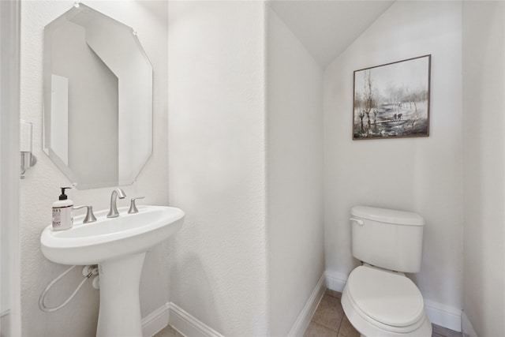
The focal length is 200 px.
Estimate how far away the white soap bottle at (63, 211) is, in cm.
80.3
